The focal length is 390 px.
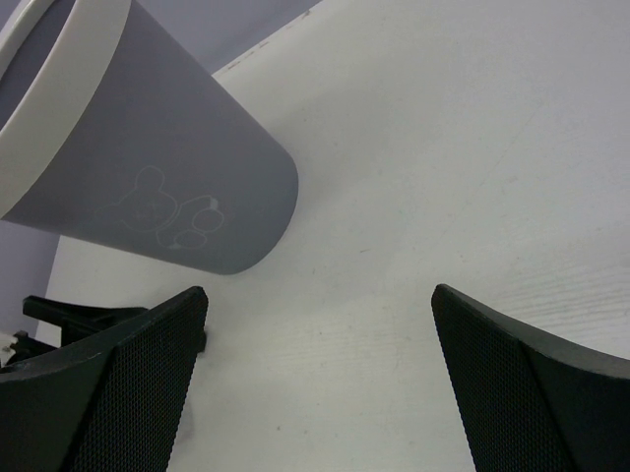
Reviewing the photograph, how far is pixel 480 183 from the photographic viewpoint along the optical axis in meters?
0.349

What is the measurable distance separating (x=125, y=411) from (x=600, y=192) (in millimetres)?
340

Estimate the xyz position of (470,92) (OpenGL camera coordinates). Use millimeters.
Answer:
(148, 150, -387)

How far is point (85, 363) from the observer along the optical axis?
77 mm

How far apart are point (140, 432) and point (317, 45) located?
0.563 metres

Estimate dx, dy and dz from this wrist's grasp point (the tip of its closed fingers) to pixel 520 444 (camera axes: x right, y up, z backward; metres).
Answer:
(0.045, -0.027, 0.064)

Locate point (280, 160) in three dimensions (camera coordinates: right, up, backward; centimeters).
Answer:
(-4.9, 9.4, -44.6)

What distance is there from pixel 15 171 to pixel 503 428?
27.9 centimetres

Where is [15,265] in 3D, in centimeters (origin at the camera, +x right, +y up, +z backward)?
(-62.2, -4.6, -77.3)

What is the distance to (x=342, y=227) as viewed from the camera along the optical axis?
0.417 m

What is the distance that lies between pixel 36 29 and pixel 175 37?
0.341 metres

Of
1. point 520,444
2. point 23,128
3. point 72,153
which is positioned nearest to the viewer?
point 520,444

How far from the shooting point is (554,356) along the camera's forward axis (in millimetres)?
78

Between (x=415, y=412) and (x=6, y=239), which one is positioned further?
(x=6, y=239)

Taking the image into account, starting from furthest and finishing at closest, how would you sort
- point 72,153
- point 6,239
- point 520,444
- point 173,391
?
point 6,239 → point 72,153 → point 173,391 → point 520,444

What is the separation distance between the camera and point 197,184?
13.56 inches

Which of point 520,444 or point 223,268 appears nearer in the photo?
point 520,444

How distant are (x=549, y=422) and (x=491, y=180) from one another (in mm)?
304

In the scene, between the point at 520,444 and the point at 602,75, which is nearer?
the point at 520,444

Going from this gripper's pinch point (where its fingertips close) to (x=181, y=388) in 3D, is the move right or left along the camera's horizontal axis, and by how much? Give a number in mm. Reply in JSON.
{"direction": "left", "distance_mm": 44}

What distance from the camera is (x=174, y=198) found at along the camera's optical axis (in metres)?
0.332

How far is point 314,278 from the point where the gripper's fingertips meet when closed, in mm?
266

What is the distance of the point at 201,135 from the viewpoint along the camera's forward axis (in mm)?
336

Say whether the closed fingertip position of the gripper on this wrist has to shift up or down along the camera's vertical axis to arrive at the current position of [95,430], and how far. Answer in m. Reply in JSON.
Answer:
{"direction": "down", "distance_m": 0.020}

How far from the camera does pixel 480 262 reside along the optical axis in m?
0.326

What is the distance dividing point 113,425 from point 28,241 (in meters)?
0.922

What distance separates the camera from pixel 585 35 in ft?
1.122
